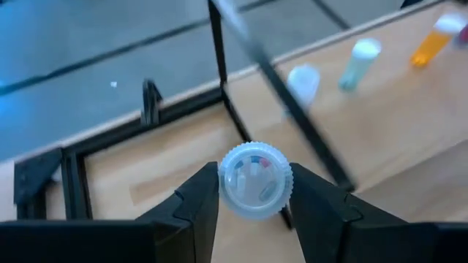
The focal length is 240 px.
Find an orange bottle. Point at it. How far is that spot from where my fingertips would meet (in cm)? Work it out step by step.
Where the fingertips would meet: pixel (257, 174), depth: about 11.0 cm
Orange bottle: pixel (450, 23), depth: about 26.9 cm
Forward = object depth - fingertip depth = 26.9 - 11.0 = 15.9 cm
Right of the fingertips: about 23.7 cm
Down from the fingertips: about -14.6 cm
Straight-line distance = sqrt(forward^2 + right^2 + down^2) = sqrt(15.9^2 + 23.7^2 + (-14.6)^2) = 32.1 cm
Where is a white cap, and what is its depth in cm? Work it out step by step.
Pixel: (254, 171)
Edges: (252, 143), (258, 219)
Size in the image = sqrt((258 - 252)^2 + (219 - 143)^2) = 76 px
Real size: about 3.3 cm
Depth = focal length * real size / size in the image = 240 * 3.3 / 76 = 10.4 cm
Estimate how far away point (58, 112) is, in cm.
143.1
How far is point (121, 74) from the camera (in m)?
1.550
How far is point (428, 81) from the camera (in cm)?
29.9
